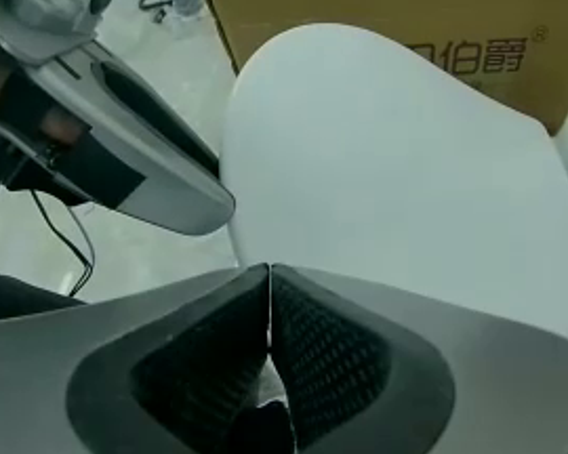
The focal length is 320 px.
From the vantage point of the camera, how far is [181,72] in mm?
1339

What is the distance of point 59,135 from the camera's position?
95mm

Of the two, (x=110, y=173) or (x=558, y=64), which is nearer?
(x=110, y=173)

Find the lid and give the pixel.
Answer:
[409, 173]

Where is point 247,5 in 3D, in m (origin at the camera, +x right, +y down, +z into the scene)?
(-0.061, -0.356, 0.429)

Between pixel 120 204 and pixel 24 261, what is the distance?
124.2 centimetres

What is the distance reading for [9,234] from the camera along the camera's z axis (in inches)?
42.11

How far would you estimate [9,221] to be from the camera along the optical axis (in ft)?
3.612

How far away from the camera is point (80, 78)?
93 millimetres

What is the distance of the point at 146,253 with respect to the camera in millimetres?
931

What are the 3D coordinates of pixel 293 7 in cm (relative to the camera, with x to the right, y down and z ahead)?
(1.8, -34.8, 42.6)

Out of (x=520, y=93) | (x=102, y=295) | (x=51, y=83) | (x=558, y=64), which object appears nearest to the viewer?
(x=51, y=83)

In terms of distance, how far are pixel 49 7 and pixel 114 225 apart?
1039 millimetres

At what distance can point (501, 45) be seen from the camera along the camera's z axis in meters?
0.434

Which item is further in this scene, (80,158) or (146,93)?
(146,93)

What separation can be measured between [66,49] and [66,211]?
120.9cm

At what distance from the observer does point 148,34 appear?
163.0 cm

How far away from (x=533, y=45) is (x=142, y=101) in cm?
63.7
